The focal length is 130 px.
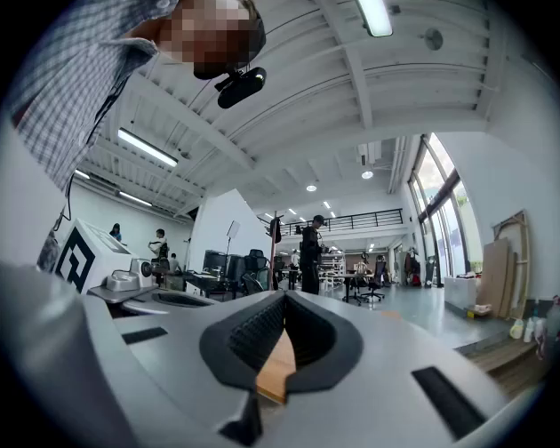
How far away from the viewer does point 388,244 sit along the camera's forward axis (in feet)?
16.29

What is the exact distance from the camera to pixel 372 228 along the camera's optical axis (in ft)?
17.18

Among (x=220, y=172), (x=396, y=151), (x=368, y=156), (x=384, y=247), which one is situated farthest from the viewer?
(x=384, y=247)

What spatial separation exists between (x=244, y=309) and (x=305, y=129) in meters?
2.11

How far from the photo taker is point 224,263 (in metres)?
3.04

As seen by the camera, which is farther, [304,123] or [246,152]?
[246,152]

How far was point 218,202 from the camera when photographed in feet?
11.58

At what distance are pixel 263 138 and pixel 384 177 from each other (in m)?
5.90

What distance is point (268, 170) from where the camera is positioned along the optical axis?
2.15 meters

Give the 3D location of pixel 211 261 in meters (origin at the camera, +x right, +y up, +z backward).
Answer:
(-1.628, -0.887, -2.912)

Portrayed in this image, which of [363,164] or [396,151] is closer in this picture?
[396,151]

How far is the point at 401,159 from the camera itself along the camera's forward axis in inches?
132.04

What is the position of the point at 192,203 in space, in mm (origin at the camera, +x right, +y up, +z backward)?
(-2565, 612, -3525)

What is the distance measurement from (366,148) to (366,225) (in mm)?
3243

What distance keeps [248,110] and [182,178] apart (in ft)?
7.76

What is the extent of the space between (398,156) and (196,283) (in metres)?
6.34

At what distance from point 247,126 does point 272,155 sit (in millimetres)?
583

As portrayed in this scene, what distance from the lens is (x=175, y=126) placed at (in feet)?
4.89

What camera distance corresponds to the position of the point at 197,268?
2724mm

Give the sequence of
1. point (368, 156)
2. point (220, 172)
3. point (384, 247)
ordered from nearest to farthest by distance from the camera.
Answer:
point (220, 172)
point (368, 156)
point (384, 247)

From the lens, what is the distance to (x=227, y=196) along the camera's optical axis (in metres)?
3.86

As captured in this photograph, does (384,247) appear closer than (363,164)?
No

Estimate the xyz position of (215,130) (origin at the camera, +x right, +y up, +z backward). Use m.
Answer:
(-0.929, 1.338, -1.590)
